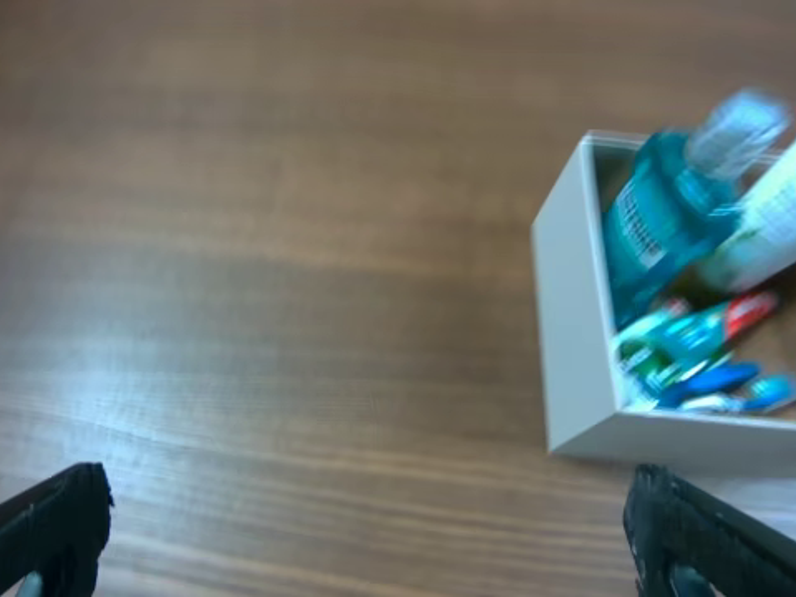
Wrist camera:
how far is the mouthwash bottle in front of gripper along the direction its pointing ~222 mm
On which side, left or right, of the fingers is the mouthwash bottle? right
